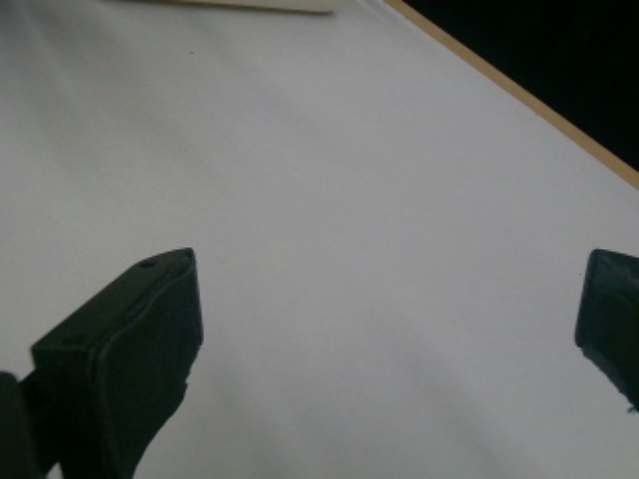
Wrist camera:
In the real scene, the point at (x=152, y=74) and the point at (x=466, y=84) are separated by 28.3 centimetres, point to point.
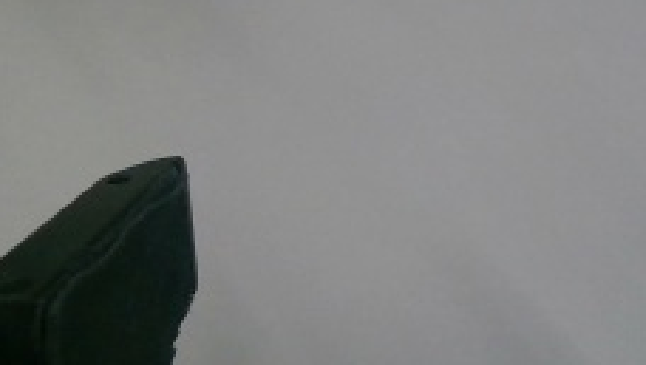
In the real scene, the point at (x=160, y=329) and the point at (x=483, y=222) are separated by 14.1 centimetres, point to point.
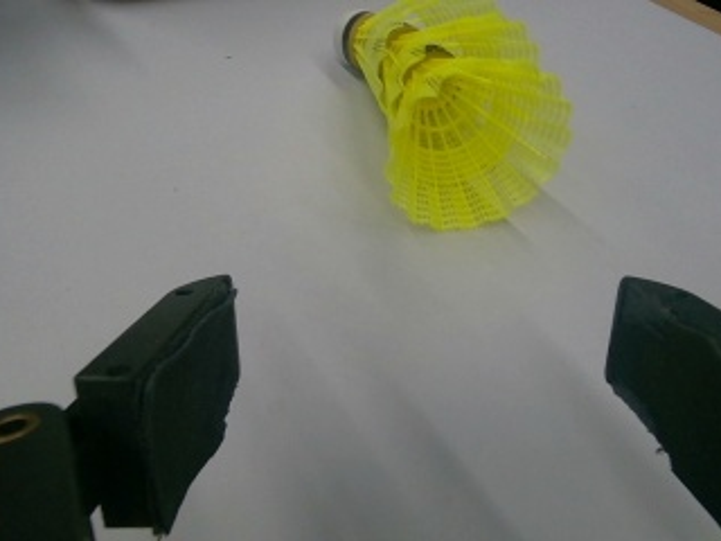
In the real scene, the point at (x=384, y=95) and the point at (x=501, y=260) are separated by 7.9 centimetres, point to point.
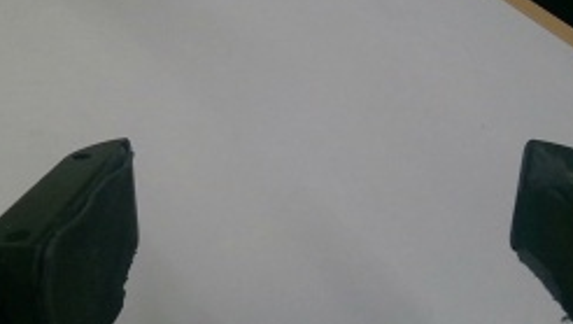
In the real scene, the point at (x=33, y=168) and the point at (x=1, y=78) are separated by 4.6 centimetres, point to point.
